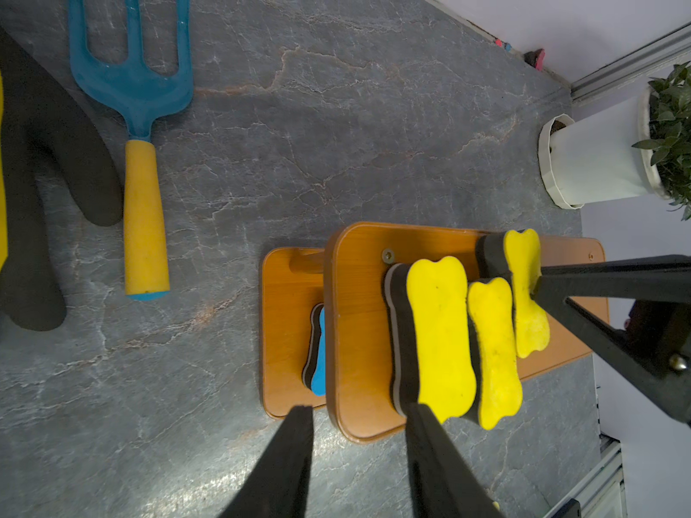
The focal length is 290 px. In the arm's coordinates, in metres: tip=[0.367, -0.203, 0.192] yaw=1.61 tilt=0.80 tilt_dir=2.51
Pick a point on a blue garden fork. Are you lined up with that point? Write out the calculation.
Blue garden fork: pixel (145, 96)
Going straight down, the gripper lands at: (355, 420)
Gap right in the picture ≈ -0.077 m
Gap up in the picture ≈ 0.169 m
Picture right, in the arm's axes = (cos(yaw), sin(yaw)) = (cos(1.61), sin(1.61)) = (-0.039, 0.999)
Picture up, in the arm's axes = (-sin(yaw), cos(yaw)) = (-0.999, -0.039)
Move = gap right * picture right + gap up * picture up = -0.077 * (-0.039, 0.999) + 0.169 * (-0.999, -0.039) = (-0.166, -0.084) m
Goal = tip + move = (0.367, -0.203) + (-0.166, -0.084) = (0.201, -0.287) m
Distance to move = sqrt((-0.166)^2 + (-0.084)^2) = 0.186 m
Lined up (within 0.02 m)? 0.186 >= 0.02, so no
